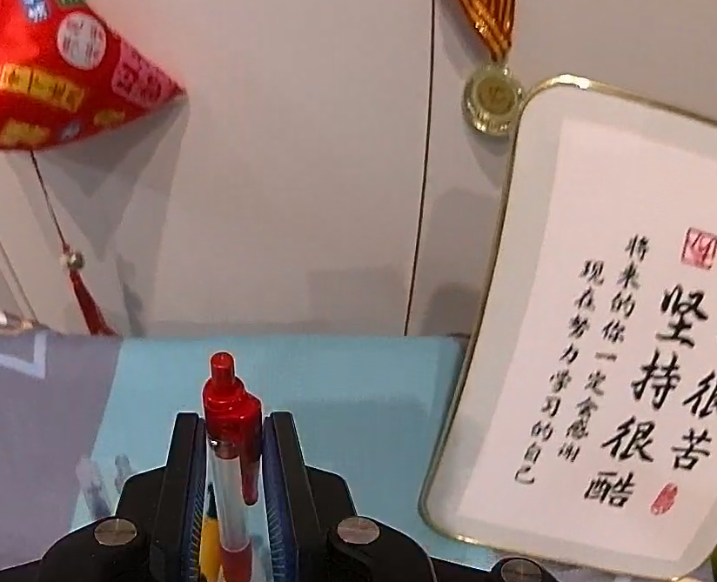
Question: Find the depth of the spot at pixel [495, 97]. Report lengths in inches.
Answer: 17.9 in.

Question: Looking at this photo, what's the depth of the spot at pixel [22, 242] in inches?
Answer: 22.6 in.

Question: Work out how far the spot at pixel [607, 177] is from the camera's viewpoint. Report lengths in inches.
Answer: 8.5 in.

